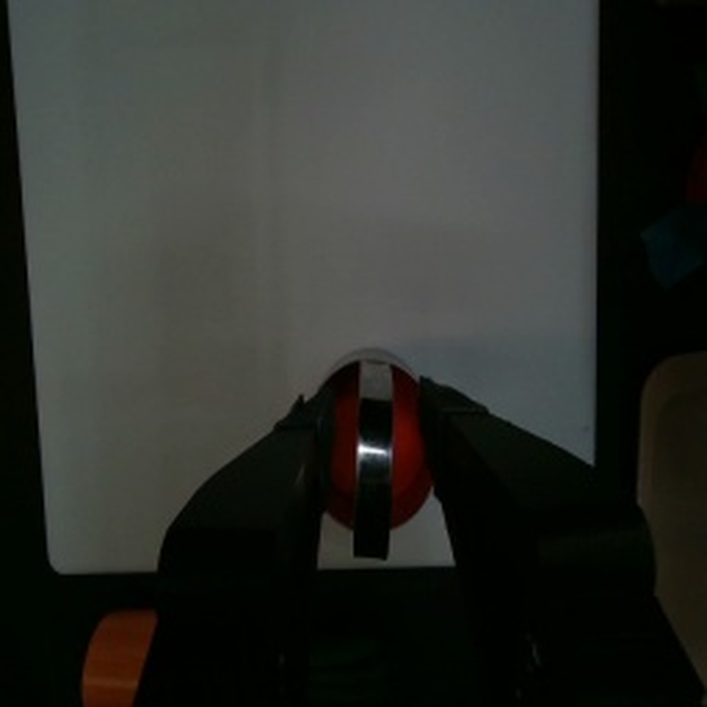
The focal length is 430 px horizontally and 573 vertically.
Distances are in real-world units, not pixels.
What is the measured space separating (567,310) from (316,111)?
0.14 m

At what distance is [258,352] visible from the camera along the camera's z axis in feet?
0.68

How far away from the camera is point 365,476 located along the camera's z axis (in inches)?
5.54

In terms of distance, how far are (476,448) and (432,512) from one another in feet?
0.40

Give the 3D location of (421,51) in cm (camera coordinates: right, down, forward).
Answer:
(3.1, -10.4, 19.8)

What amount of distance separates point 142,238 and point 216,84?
0.214ft

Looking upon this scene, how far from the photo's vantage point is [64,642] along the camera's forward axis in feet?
0.73

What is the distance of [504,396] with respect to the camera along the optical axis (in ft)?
0.67

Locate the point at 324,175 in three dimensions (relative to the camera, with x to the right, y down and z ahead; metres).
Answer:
(-0.013, -0.062, 0.201)

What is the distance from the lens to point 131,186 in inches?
8.08

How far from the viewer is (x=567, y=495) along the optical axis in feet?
0.25

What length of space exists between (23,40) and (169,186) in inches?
3.41

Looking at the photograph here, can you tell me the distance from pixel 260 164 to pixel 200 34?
5.4 centimetres

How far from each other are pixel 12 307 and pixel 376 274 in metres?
0.18

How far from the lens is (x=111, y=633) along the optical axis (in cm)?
19.9

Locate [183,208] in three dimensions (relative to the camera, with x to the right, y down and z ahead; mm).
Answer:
(-81, -52, 205)

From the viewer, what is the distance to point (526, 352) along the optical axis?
20.3cm

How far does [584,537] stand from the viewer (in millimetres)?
70
